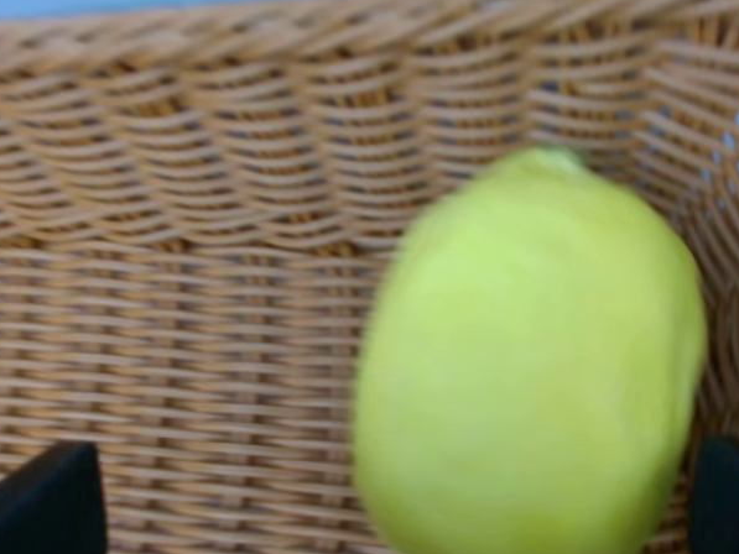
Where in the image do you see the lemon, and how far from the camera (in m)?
[526,371], 0.118 m

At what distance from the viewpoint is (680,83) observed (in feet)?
0.461

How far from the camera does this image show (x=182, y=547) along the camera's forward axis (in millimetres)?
184

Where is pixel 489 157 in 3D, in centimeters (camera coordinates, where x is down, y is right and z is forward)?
(-2.6, 2.6, 16.1)

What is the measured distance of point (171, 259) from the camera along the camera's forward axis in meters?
0.202

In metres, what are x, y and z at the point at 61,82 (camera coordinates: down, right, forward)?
(-0.042, -0.066, 0.163)

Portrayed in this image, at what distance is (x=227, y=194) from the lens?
0.600ft

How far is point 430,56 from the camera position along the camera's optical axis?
0.473ft

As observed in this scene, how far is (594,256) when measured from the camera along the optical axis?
121 mm

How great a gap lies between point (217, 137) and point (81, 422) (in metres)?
0.086

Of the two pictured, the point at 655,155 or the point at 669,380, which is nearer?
the point at 669,380

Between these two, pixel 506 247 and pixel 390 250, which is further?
pixel 390 250

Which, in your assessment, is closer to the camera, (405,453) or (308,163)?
(405,453)

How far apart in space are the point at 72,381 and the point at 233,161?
78 millimetres

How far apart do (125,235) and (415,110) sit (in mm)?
91

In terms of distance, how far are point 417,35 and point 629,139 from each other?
0.161 feet

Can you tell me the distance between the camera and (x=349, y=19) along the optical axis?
14.4 cm

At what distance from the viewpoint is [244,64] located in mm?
152
